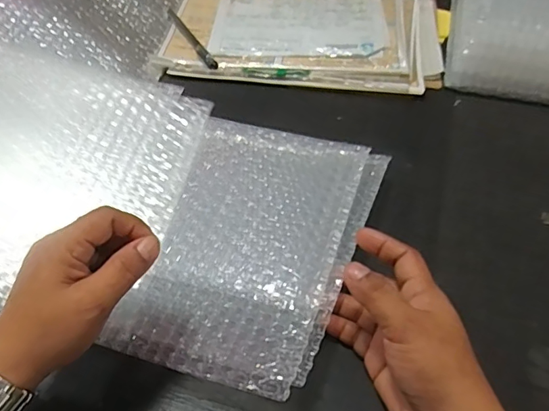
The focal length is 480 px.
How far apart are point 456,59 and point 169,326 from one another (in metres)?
0.42

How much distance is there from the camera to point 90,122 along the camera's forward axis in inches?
16.67

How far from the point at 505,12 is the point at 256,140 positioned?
0.29 metres

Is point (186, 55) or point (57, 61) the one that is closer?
point (57, 61)

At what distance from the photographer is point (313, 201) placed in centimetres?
38.5

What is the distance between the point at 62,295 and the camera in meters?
0.26

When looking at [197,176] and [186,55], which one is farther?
[186,55]

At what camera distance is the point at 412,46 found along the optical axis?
599mm

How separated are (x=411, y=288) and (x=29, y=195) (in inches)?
11.75

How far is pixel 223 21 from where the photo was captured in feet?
2.09

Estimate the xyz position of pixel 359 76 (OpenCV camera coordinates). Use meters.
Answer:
(0.096, -0.147, 0.558)

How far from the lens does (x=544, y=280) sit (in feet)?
1.28

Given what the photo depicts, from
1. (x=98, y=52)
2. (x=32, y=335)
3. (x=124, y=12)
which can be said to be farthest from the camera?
(x=124, y=12)

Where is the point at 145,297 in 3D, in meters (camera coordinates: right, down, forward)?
(-0.096, 0.069, 0.353)

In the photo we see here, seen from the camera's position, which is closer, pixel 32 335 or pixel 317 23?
pixel 32 335

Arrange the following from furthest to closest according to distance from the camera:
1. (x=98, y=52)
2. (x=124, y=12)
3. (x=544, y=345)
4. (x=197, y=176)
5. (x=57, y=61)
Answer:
(x=124, y=12), (x=98, y=52), (x=57, y=61), (x=197, y=176), (x=544, y=345)

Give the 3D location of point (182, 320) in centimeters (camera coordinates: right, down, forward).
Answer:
(-6.6, 8.2, 34.2)

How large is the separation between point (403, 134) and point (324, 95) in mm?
105

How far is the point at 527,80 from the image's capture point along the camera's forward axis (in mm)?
530

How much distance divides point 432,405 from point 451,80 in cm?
39.5

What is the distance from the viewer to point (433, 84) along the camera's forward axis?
0.56m

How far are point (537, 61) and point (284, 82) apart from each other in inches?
10.32

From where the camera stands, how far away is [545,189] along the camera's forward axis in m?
0.46
